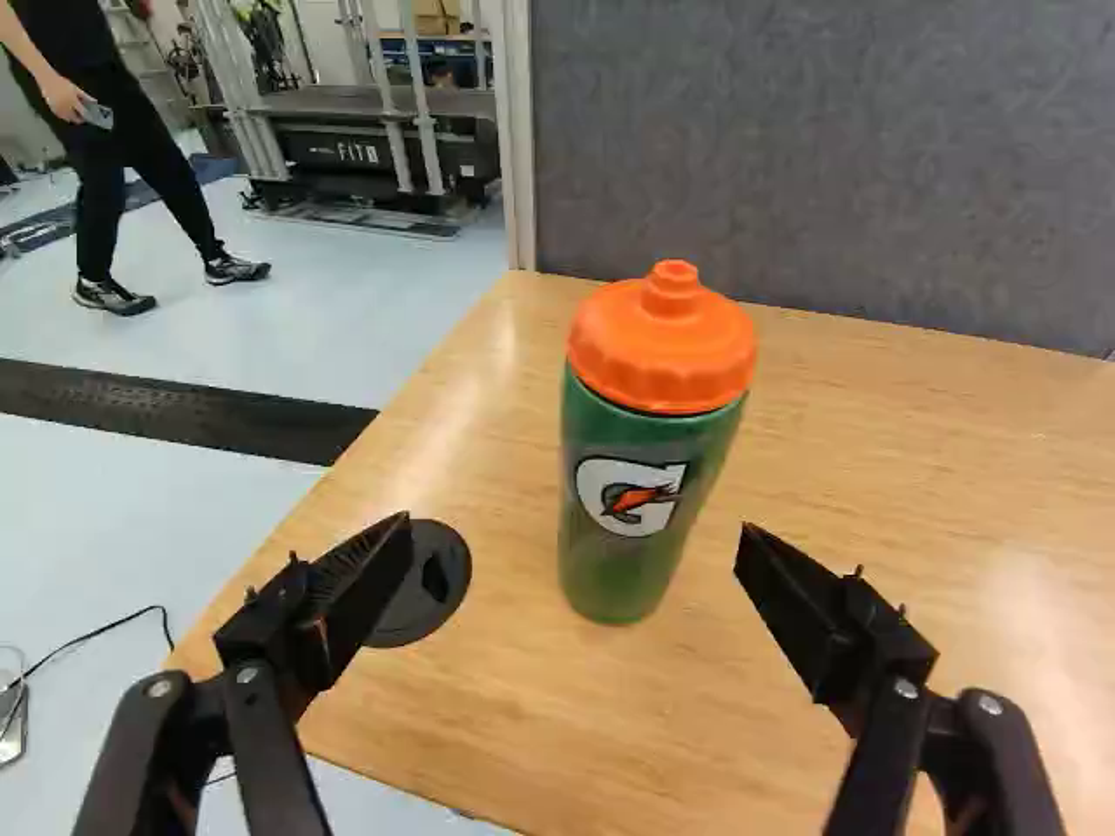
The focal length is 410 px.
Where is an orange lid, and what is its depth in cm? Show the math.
Position in the image: (664, 347)
Edge pixels: (568, 337), (755, 337)
Apparent size = 755 - 568 = 187 px
Real size: about 6.5 cm
Depth = focal length * real size / apparent size = 410 * 6.5 / 187 = 14.3 cm
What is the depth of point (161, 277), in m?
2.111
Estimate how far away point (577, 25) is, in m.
0.480
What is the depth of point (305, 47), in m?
4.729
